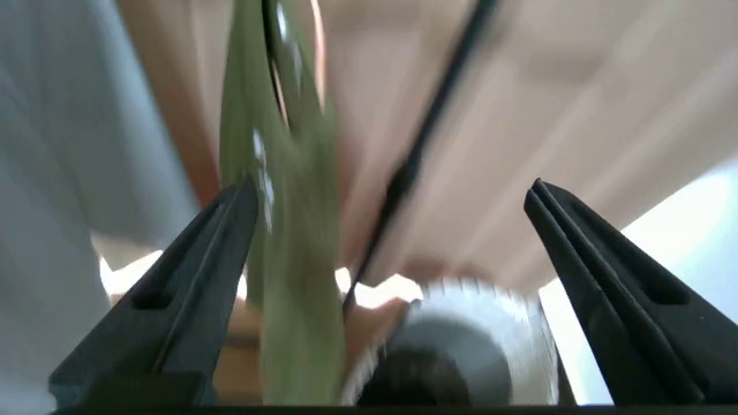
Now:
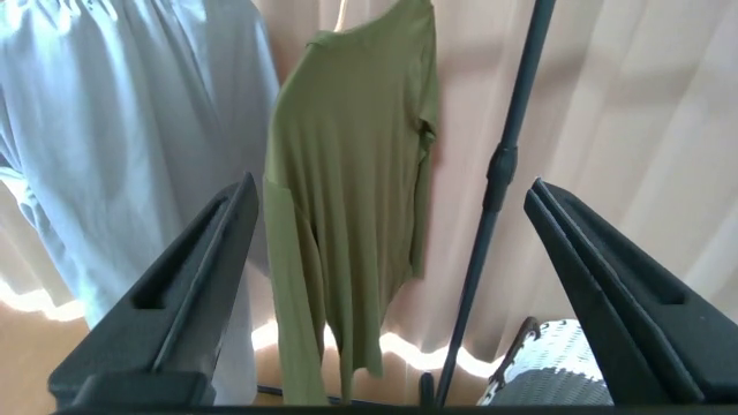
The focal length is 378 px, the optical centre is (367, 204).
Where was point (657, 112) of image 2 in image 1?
[559, 96]
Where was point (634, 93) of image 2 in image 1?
[544, 75]
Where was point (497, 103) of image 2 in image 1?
[409, 67]
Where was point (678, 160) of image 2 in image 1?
[565, 141]
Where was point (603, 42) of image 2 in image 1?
[528, 17]
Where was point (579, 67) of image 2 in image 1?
[499, 39]
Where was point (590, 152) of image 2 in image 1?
[493, 125]
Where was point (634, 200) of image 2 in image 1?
[521, 170]
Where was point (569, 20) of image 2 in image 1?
out of view
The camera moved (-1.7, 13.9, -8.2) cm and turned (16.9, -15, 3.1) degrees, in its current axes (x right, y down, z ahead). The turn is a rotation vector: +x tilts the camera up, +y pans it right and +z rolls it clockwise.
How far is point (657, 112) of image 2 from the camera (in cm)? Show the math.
Match in image 1: (559, 96)
Lens distortion: small
With the camera's turn undone = (559, 96) rotated by (-16.9, 15, -3.1) degrees = (688, 187)
Parallax in y = 187 − 112 = 75 px
Pixels from centre = 187 − 204 = -17 px
Depth = (focal length × move down − pixels from centre × move ahead) ÷ parallax = (378 × 13.9 − (-17) × (-8.2)) ÷ 75 = (5254.2 − 139.4) ÷ 75 = 5114.8 ÷ 75 = 68.2 cm
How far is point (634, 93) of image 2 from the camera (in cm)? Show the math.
Match in image 1: (544, 75)
Lens distortion: small
With the camera's turn undone = (544, 75) rotated by (-16.9, 15, -3.1) degrees = (662, 167)
Parallax in y = 167 − 93 = 74 px
Pixels from centre = 167 − 204 = -37 px
Depth = (focal length × move down − pixels from centre × move ahead) ÷ parallax = (378 × 13.9 − (-37) × (-8.2)) ÷ 74 = (5254.2 − 303.4) ÷ 74 = 4950.8 ÷ 74 = 66.9 cm
